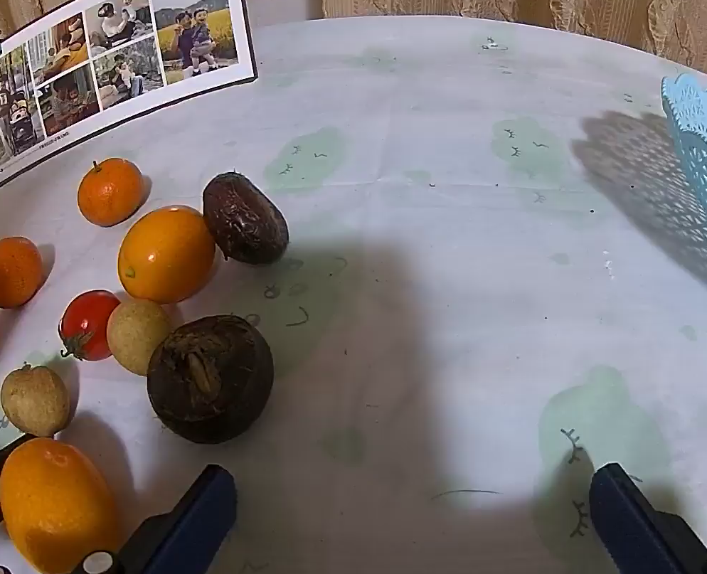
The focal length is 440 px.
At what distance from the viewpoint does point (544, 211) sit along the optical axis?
182mm

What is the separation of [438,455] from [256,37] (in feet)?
1.48

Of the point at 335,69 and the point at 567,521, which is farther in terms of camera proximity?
the point at 335,69

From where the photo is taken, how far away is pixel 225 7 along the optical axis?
32.3 centimetres

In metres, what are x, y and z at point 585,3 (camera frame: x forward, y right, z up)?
(0.539, 0.354, 0.489)

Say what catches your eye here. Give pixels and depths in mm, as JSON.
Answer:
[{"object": "desk", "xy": [412, 323], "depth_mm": 146}]

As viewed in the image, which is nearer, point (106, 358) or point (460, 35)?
point (106, 358)

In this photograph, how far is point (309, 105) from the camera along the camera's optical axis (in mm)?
292

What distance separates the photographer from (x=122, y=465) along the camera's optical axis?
0.395 feet

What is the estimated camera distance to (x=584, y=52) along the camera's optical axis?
0.35 metres

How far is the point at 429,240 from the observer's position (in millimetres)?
175

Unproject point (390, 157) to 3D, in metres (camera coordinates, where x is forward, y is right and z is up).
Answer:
(0.225, 0.018, 0.069)

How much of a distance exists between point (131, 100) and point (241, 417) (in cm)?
35.5

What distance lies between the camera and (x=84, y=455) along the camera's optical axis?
11.2 centimetres

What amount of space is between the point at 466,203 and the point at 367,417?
0.11m

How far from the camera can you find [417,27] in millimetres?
382

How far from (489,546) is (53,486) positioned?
11.9cm

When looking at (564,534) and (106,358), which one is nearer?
(564,534)
